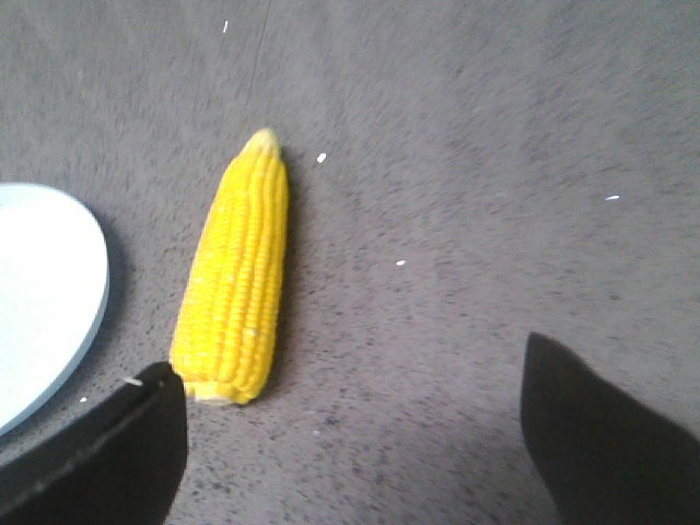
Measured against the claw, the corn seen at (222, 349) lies left.
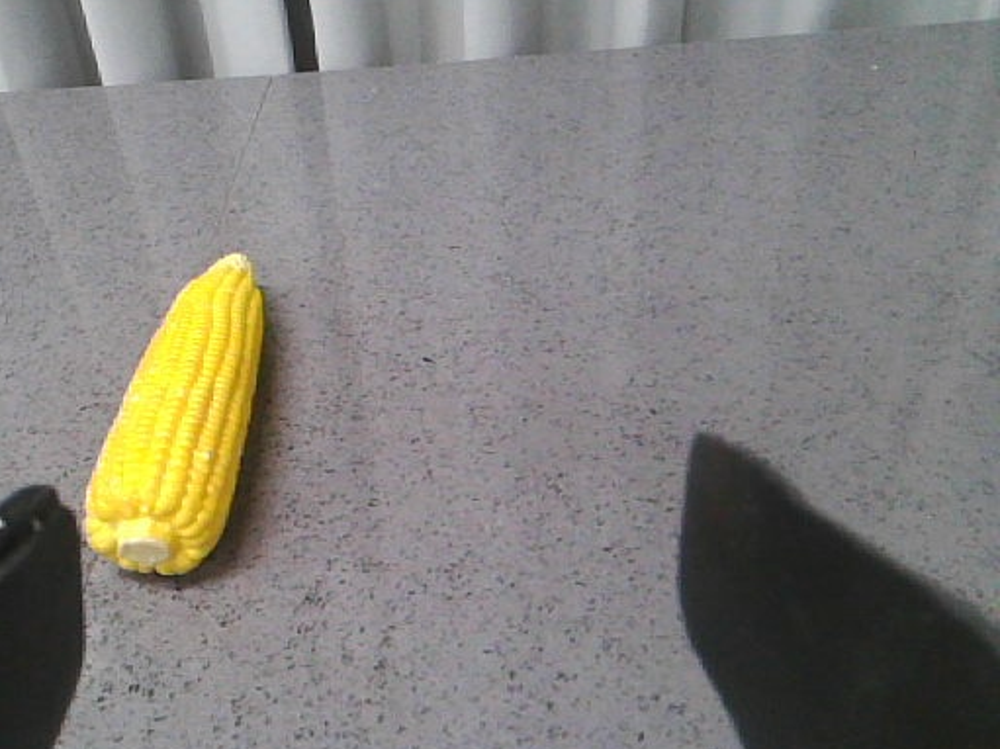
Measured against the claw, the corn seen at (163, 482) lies left.
